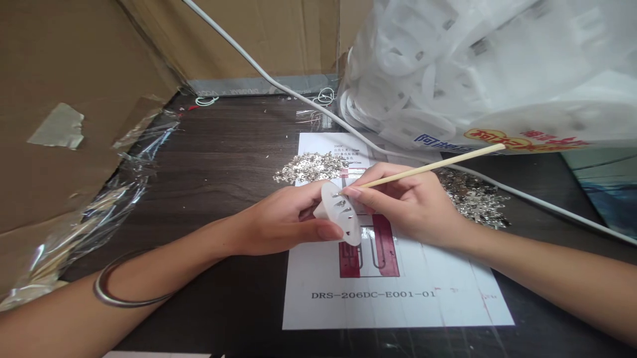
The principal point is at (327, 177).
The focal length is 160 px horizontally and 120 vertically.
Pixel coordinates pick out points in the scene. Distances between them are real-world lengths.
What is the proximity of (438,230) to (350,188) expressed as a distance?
79mm

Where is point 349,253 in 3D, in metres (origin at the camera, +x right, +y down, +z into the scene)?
(0.023, 0.107, 0.167)

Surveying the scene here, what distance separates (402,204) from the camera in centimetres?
12.7

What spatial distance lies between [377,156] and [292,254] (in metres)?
0.198

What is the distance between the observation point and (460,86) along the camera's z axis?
0.110 m

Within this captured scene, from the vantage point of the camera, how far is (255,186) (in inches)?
8.04

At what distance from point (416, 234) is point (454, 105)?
0.448 feet

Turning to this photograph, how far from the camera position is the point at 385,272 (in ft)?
0.527

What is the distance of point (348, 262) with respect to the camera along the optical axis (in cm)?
16.4

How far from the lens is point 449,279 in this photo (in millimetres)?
158

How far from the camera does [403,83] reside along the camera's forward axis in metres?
0.134

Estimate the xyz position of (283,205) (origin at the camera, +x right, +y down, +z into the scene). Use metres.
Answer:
(-0.036, 0.029, 0.128)

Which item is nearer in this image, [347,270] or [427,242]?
[427,242]

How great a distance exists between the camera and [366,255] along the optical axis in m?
0.167

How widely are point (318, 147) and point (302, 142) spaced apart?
2.8cm

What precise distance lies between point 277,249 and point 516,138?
225 mm

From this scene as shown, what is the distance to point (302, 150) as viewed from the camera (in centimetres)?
23.1

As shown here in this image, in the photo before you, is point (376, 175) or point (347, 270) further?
point (347, 270)

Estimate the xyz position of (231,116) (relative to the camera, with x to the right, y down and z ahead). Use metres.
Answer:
(-0.160, -0.137, 0.262)

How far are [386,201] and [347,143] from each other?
0.145 meters
